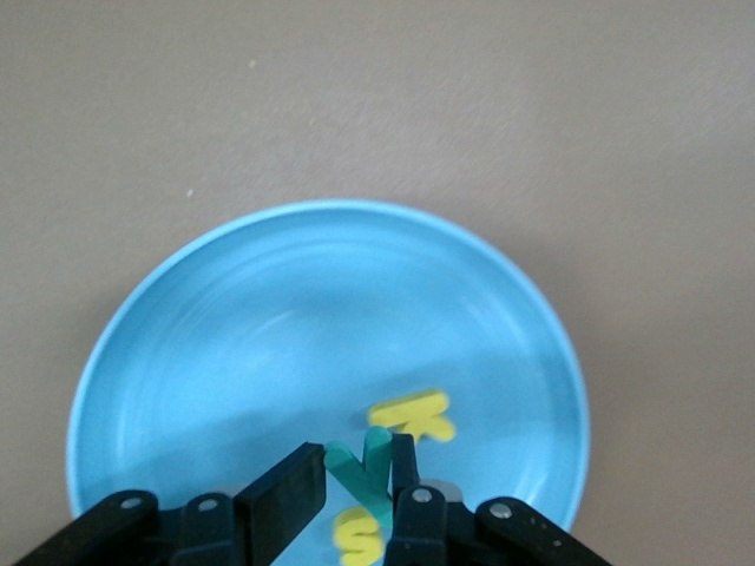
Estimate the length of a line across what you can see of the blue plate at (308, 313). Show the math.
Real span ≈ 18.1 cm
Edge pixels: (92, 354), (578, 367)
Apparent span = √((578 - 92)² + (367 - 354)²) = 486 px
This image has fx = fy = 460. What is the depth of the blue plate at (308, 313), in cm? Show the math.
Depth = focal length × real span / apparent span = 460 × 18.1 / 486 = 17.1 cm
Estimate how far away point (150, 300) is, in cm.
16.7
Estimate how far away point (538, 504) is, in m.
0.197
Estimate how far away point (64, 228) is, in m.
0.179
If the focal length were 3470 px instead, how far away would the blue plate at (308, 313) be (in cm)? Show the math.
Depth = focal length × real span / apparent span = 3470 × 18.1 / 486 = 129.2 cm
